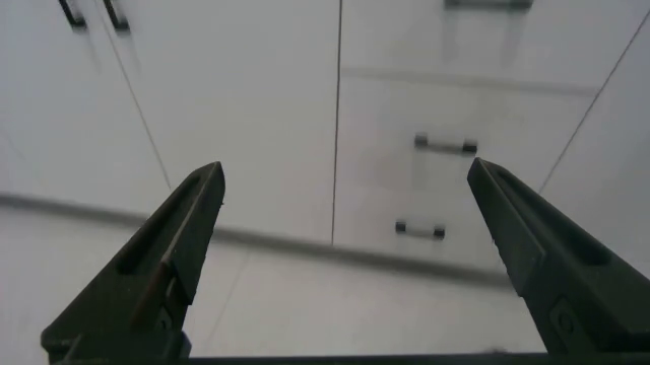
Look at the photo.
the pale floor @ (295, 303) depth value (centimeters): 78.1
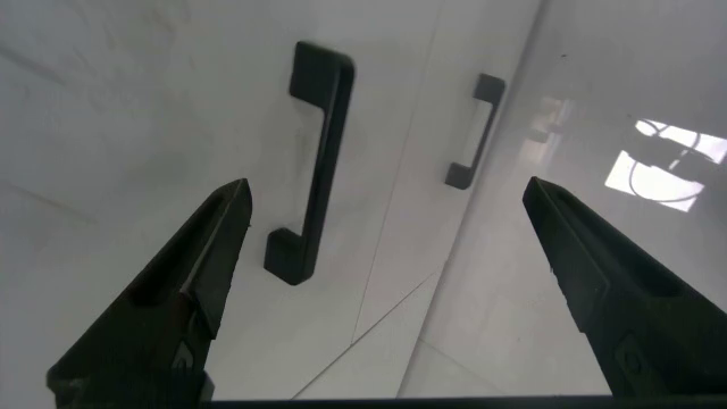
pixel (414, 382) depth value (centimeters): 68.7
